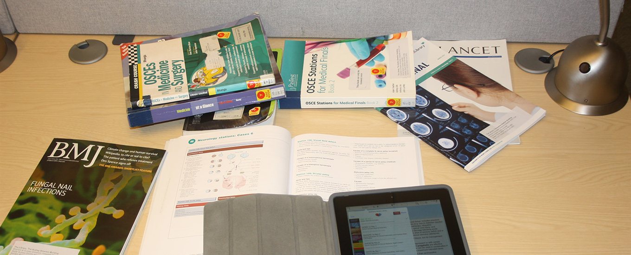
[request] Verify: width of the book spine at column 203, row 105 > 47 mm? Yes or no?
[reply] no
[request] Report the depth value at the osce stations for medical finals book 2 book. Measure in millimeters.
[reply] 1135
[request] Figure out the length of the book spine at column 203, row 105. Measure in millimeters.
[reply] 246
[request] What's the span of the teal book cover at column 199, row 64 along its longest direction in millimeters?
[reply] 242
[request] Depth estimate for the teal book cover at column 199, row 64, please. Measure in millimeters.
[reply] 1125
